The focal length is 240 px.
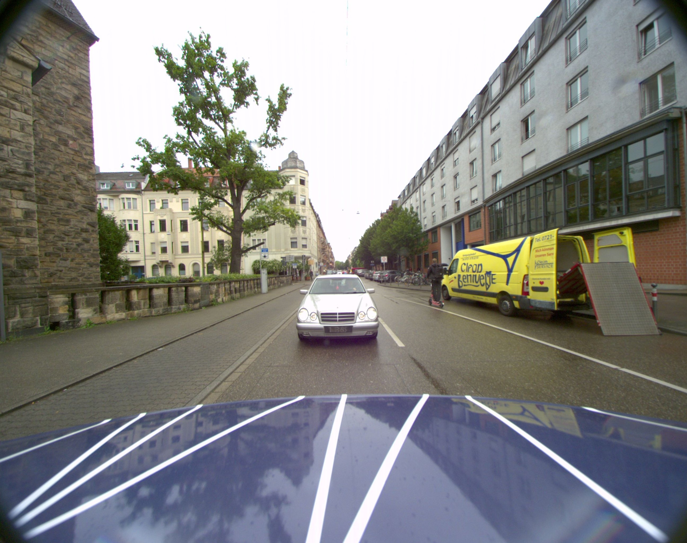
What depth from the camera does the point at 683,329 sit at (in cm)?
566

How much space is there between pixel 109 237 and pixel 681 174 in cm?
2676

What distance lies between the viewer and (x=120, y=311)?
737cm

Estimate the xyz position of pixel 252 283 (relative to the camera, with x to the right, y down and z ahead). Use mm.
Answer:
(-6076, 638, 15811)

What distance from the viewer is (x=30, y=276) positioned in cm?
586

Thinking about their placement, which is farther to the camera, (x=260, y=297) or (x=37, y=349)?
(x=260, y=297)

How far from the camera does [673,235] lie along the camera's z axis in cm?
1024

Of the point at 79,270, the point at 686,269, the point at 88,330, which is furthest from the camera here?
the point at 686,269

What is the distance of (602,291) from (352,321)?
5.80 metres

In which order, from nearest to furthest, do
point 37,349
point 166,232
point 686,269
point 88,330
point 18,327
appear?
point 37,349 → point 18,327 → point 88,330 → point 686,269 → point 166,232

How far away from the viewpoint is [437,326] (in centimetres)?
707

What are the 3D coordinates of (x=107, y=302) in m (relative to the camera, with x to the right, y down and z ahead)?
(-7.00, 0.83, 7.10)

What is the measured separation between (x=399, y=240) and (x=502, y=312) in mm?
30302

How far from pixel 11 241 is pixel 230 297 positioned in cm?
748

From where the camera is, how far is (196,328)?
7202 mm

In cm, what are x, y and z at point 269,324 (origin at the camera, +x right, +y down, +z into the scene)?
(-239, 159, 767)

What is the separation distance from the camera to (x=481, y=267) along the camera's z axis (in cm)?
899

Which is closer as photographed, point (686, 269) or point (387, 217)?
point (686, 269)

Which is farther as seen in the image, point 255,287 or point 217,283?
point 255,287

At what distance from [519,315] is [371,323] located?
263 inches

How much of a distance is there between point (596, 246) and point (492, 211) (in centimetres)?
1740

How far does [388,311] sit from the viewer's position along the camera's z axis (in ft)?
32.3

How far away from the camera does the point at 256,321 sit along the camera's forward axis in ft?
26.9
